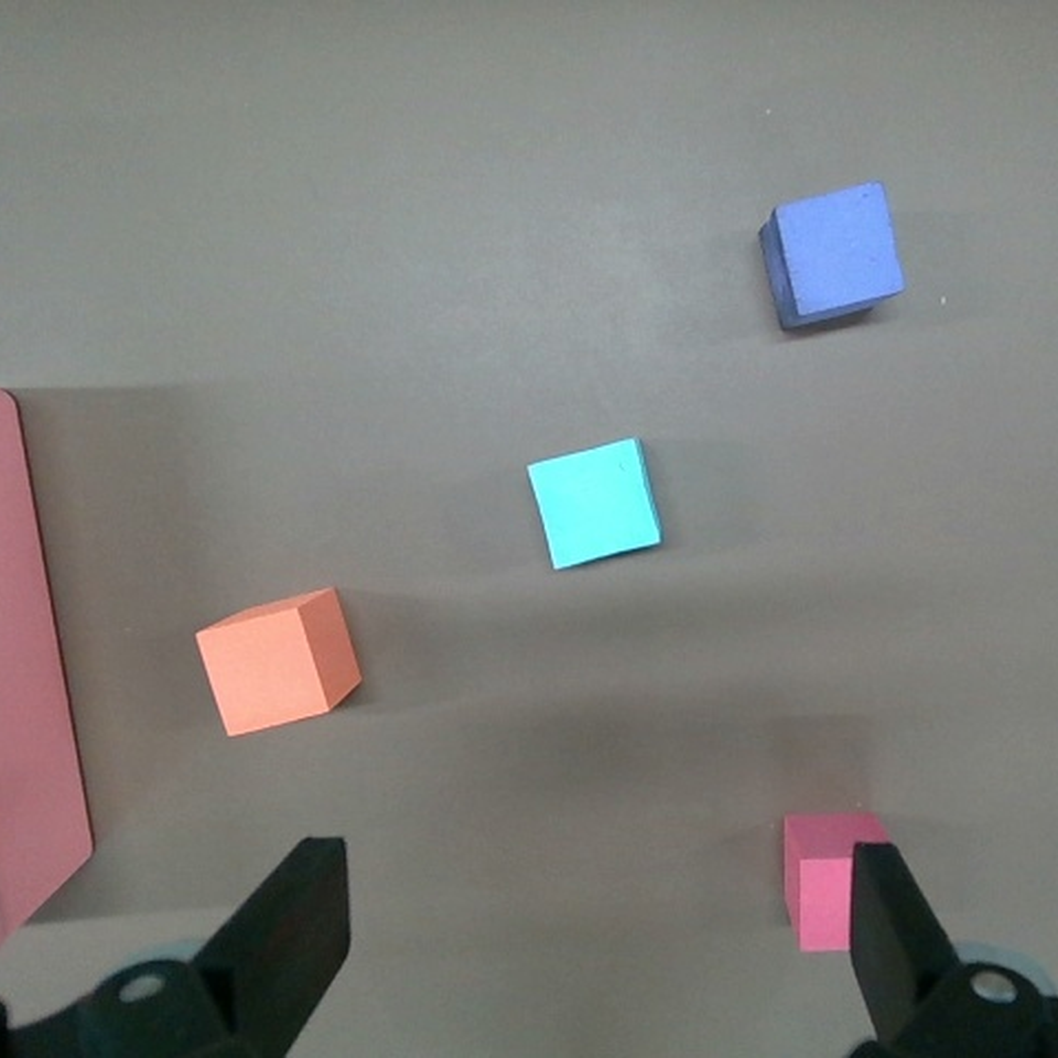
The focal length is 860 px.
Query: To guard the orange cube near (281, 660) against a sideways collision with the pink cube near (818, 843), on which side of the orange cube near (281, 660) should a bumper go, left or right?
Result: right
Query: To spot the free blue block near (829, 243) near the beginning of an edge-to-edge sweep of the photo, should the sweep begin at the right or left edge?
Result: right
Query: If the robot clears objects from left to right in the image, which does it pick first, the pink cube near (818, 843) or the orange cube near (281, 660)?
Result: the orange cube
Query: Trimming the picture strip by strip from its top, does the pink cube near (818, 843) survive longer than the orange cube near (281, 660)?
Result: yes
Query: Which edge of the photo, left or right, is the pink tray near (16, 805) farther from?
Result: right
